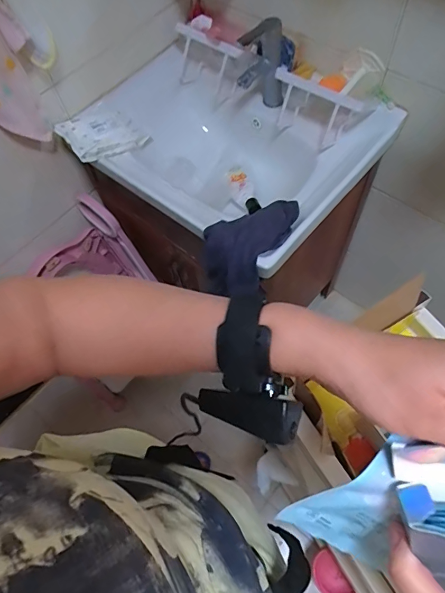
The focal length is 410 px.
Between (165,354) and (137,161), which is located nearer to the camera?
(165,354)

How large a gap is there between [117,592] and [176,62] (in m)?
1.029

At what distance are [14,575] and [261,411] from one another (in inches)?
6.49

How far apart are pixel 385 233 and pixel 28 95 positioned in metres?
0.916

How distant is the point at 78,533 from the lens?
0.573 feet

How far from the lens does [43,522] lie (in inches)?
6.74

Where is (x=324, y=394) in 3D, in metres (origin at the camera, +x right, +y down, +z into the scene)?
(0.155, 0.149, 0.626)

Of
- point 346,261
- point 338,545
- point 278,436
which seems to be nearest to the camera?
point 278,436

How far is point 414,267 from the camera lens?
1137 mm

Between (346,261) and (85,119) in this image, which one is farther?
(346,261)

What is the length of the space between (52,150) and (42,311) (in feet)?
2.389

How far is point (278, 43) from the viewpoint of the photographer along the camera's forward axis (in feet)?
2.771

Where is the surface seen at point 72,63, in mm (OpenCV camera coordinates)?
(-305, -475, 834)

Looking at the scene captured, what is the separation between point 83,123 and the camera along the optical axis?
863 mm

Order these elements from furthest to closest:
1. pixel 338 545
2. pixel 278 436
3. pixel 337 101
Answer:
pixel 337 101, pixel 338 545, pixel 278 436

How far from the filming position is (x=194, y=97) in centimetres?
96.6

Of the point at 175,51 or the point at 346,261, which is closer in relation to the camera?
the point at 175,51

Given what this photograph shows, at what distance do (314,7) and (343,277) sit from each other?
0.842 m

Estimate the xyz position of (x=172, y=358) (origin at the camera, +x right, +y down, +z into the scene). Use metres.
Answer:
(-0.035, 0.043, 0.283)

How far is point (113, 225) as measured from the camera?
1.062m

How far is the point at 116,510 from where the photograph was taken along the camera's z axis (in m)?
0.196

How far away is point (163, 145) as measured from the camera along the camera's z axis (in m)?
0.948
